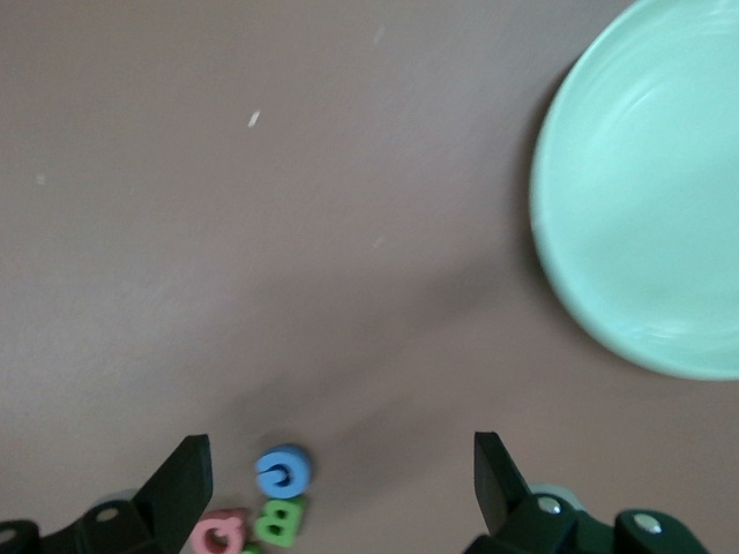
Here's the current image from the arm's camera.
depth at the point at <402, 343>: 263 millimetres.
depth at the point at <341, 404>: 271 millimetres.
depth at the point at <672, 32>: 225 millimetres.
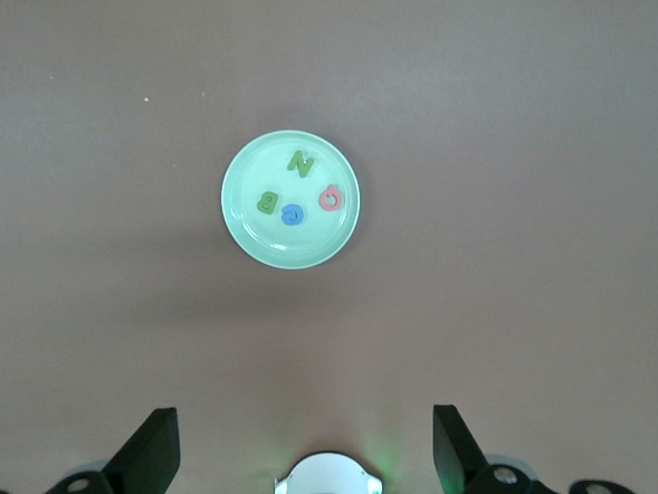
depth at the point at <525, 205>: 644 millimetres.
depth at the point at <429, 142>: 626 millimetres.
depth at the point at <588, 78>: 604 millimetres.
